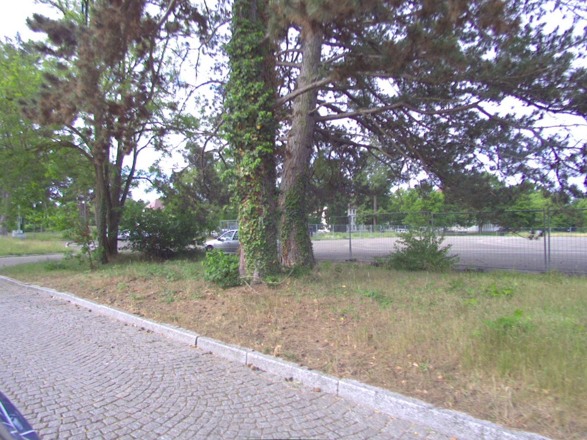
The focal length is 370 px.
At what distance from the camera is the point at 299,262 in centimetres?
922

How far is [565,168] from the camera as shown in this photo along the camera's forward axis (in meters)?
8.32

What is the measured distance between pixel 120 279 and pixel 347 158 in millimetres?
9982

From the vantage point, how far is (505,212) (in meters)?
10.8

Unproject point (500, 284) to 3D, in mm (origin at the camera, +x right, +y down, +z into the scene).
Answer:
(4402, 1332, 7854)

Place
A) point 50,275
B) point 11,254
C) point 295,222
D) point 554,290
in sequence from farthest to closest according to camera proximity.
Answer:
point 11,254
point 50,275
point 295,222
point 554,290

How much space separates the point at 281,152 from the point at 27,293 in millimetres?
7558

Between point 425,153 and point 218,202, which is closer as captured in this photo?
point 425,153

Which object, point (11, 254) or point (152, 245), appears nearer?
point (152, 245)

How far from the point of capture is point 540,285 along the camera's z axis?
7.68 metres

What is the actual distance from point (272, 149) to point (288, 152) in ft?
3.10

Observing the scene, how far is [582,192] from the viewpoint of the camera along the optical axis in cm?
905

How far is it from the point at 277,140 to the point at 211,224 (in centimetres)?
1058

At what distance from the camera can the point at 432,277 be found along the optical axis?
9316mm

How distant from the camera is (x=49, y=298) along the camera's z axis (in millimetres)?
8465

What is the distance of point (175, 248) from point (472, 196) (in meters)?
10.9

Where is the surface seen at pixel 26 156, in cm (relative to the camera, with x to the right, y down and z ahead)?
(-980, -227, 1326)

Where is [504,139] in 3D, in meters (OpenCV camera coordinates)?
(5.11, -1.90, 8.96)

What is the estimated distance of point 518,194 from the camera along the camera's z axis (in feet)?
31.5

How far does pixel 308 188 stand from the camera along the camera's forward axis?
1003 cm

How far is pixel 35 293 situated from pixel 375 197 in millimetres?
12866

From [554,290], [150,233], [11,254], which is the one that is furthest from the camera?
[11,254]

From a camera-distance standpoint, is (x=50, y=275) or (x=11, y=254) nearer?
(x=50, y=275)
